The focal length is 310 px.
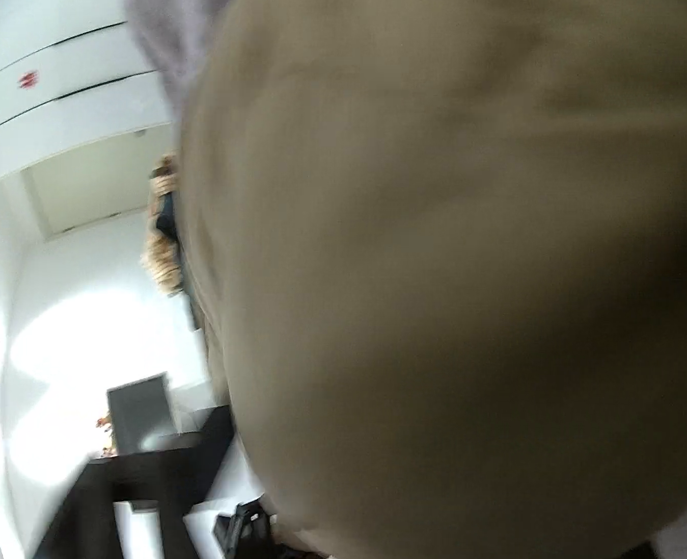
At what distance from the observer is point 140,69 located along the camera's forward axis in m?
1.298

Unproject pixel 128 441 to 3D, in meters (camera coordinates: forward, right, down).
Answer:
(1.227, -1.157, 0.840)

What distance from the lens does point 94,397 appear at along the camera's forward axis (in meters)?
1.347

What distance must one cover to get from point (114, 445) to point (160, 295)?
1.108 meters

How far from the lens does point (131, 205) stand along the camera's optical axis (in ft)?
7.761

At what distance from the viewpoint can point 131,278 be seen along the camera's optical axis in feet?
6.545

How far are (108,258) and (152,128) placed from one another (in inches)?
42.75

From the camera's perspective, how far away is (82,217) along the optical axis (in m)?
2.103

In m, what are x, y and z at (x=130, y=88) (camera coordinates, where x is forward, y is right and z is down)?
(1.365, -1.326, -1.224)

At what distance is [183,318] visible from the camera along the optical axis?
6.270 feet

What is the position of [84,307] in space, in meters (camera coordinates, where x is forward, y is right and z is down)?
(1.699, -1.867, 0.168)

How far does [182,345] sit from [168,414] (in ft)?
1.623

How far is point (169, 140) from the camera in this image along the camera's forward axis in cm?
194.2

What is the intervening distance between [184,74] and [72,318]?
207.1 cm

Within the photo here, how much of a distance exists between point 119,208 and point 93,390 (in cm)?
171.4

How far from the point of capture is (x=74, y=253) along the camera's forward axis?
1.966 m

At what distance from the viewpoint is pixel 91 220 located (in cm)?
220.7

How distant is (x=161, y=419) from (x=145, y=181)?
6.368ft
